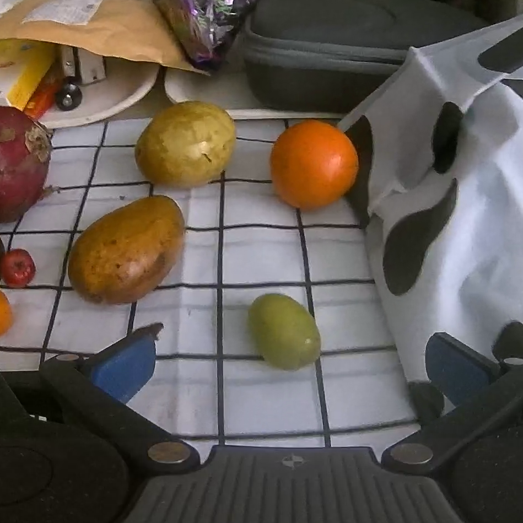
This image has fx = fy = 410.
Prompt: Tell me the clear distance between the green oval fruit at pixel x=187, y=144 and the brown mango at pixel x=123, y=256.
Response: About 18 millimetres.

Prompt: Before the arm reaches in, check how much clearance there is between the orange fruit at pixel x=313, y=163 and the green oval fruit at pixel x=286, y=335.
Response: About 66 millimetres.

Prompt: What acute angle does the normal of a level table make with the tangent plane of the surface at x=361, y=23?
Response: About 86 degrees.

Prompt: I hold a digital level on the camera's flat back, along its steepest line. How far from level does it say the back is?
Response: About 34 degrees.

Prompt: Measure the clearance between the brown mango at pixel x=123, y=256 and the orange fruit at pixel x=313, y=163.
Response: About 56 millimetres.

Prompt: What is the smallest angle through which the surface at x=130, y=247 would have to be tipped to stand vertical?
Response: About 70 degrees.

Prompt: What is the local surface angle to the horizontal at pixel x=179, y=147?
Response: About 42 degrees.

